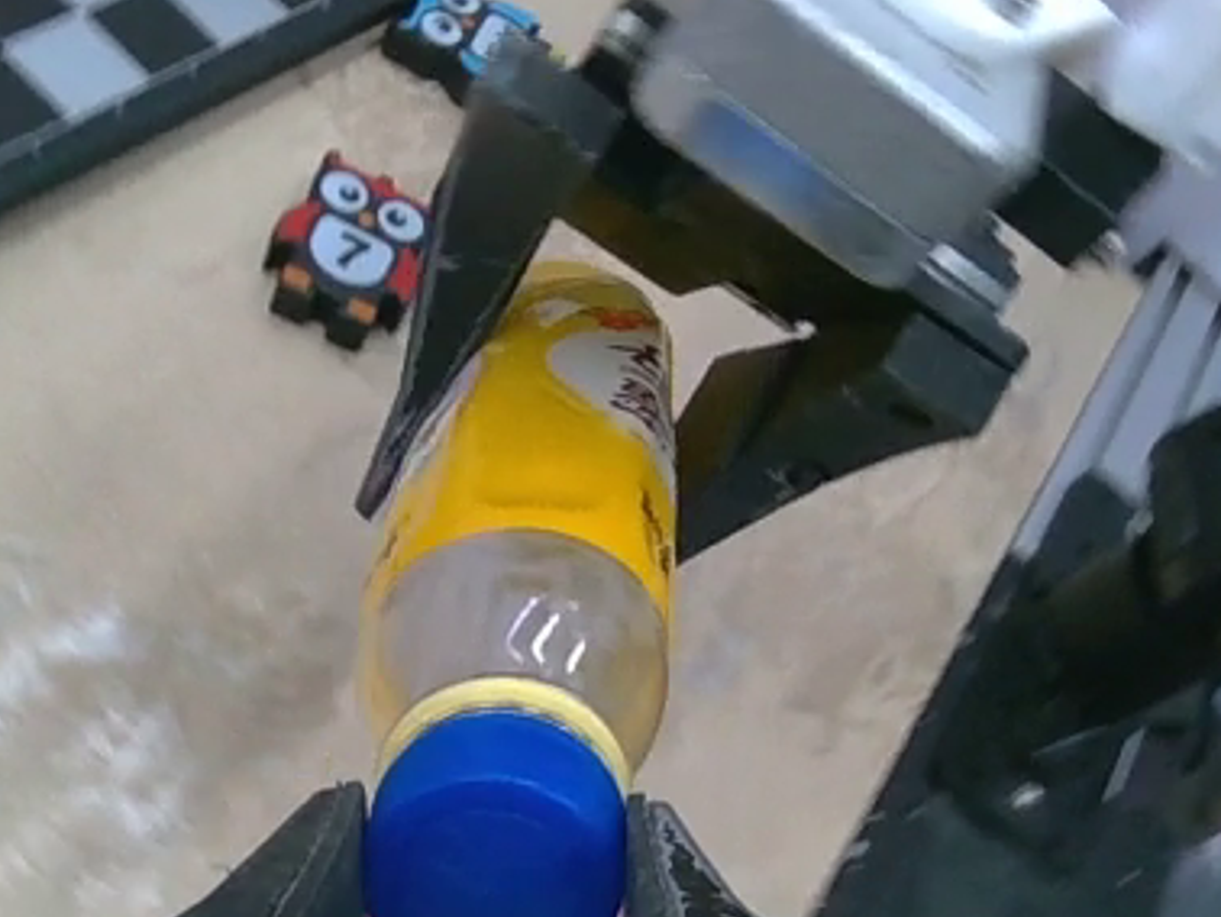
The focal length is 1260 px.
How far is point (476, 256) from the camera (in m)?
0.226
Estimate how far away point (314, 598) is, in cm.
41.5
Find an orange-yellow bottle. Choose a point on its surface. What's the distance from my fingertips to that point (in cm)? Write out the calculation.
Where the fingertips would meet: at (490, 815), depth: about 14.8 cm
Orange-yellow bottle: at (515, 615), depth: about 16.5 cm
Forward = object depth - fingertip depth = 16.5 - 14.8 = 1.7 cm
Right of the fingertips: about 0.2 cm
Down from the fingertips: about -2.3 cm
Total distance = sqrt(forward^2 + right^2 + down^2) = sqrt(1.7^2 + 0.2^2 + (-2.3)^2) = 2.9 cm
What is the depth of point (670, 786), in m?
0.441
